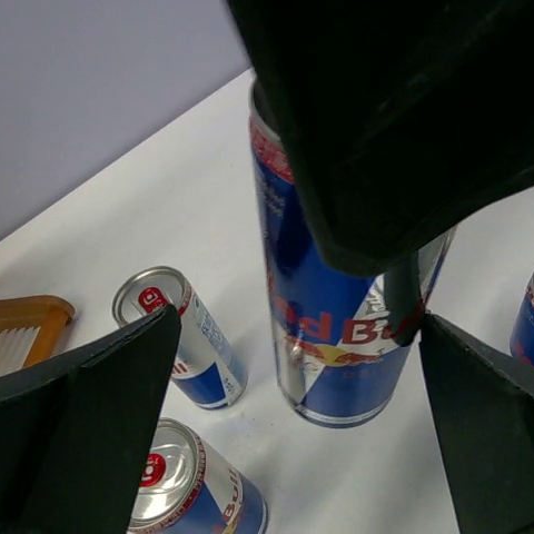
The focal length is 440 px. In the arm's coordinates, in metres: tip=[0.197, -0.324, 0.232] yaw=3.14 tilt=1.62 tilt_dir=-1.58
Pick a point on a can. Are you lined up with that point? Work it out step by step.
Can: pixel (323, 306)
Spot straight below the gripper: (356, 498)
Offset right in the image ≈ 0.014 m, after correcting for the viewing angle (in raw pixels, the point is left of the landing spot)
Offset up in the image ≈ -0.019 m, after correcting for the viewing angle (in raw pixels, the point is above the landing spot)
Image right, in the arm's axes = (cos(yaw), sin(yaw)) = (cos(3.14), sin(3.14)) = (-1.000, 0.002)
Image up, in the arm's axes = (-sin(yaw), cos(yaw)) = (-0.002, -1.000)
Move = offset right × image right + offset up × image up = 0.014 × (-1.000, 0.002) + (-0.019) × (-0.002, -1.000) = (-0.014, 0.019) m
New position = tip + move = (0.197, -0.324) + (-0.014, 0.019) = (0.183, -0.305) m
Length of the move = √((-0.014)² + 0.019²) = 0.024 m
Lined up (within 0.02 m)? 0.024 ≥ 0.02, so no
